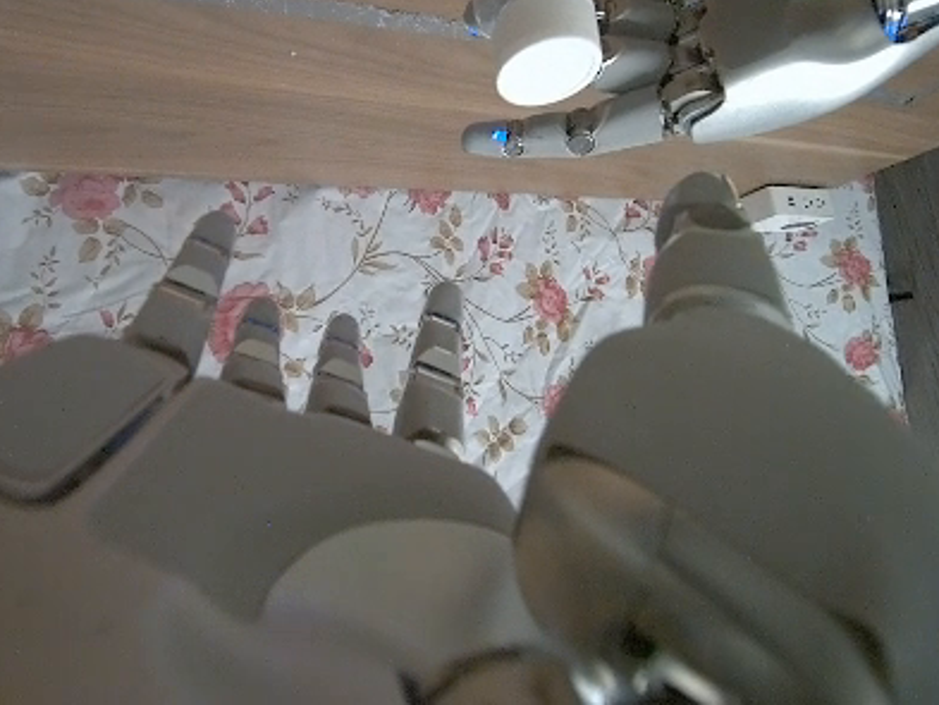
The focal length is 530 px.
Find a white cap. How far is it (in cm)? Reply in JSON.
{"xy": [548, 56], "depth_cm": 17.4}
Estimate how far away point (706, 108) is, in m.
0.220
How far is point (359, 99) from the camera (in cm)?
45.0
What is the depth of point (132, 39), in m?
0.352
